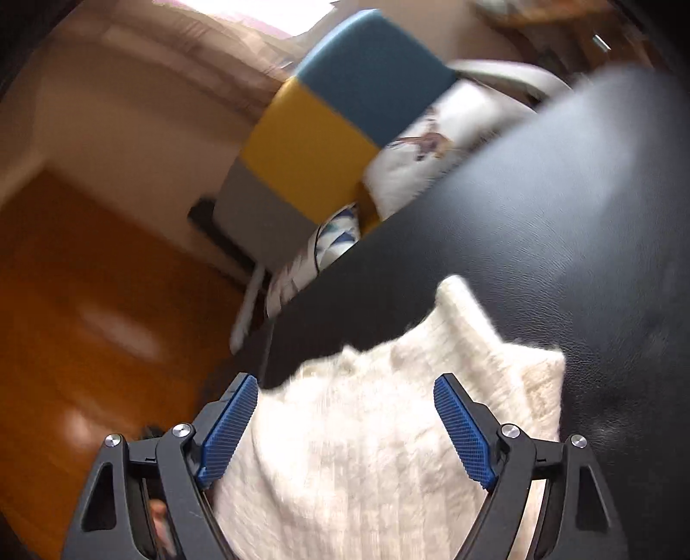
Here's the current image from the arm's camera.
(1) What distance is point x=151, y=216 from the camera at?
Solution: approx. 1254 millimetres
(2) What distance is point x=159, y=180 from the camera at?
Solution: approx. 1092 millimetres
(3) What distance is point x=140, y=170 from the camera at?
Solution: approx. 1019 millimetres
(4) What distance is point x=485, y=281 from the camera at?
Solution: approx. 213 millimetres
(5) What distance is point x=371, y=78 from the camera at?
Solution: approx. 610 millimetres
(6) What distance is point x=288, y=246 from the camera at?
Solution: approx. 1096 millimetres
